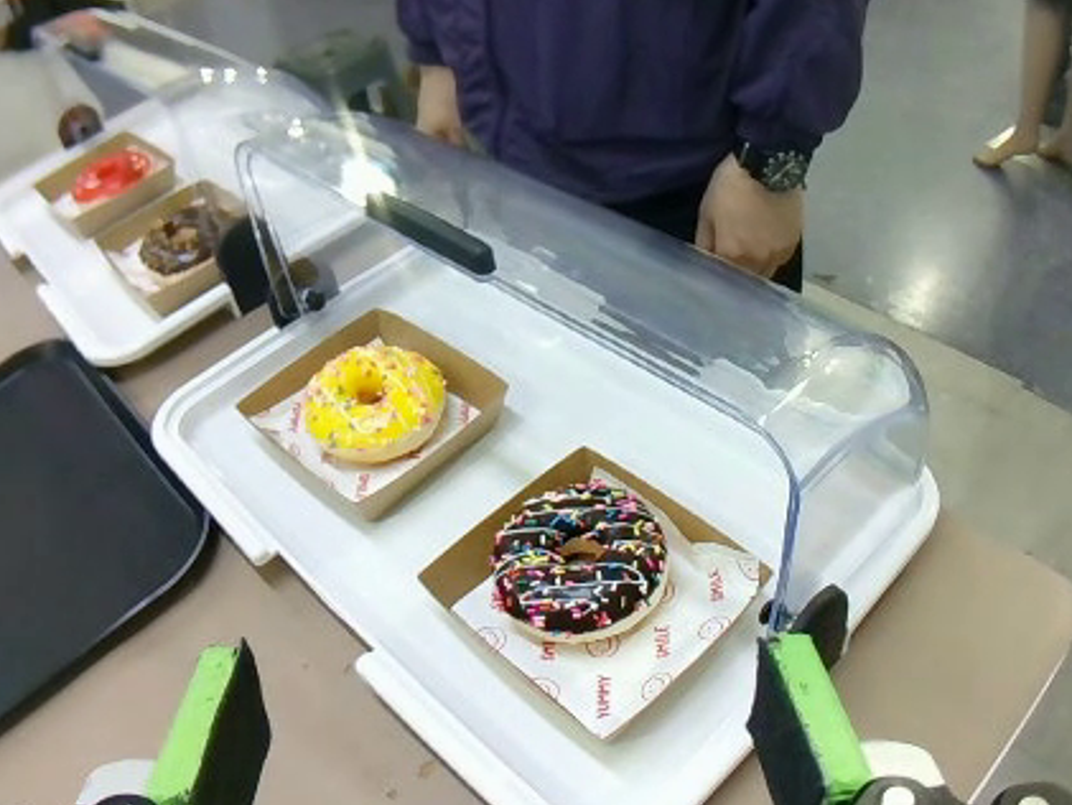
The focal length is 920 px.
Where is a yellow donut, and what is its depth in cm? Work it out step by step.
Position in the image: (375, 401)
Edge pixels: (304, 403), (444, 403)
Apparent size = 444 − 304 = 140 px
Real size ≈ 9.3 cm
Distance from the camera = focal length × real size / apparent size = 920 × 9.3 / 140 = 61.1 cm
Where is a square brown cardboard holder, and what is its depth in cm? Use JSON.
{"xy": [467, 375], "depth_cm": 60.6}
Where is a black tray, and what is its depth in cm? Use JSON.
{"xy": [19, 528], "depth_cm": 57.6}
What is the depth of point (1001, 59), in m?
2.906
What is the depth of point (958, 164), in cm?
241.1
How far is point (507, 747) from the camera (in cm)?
43.0
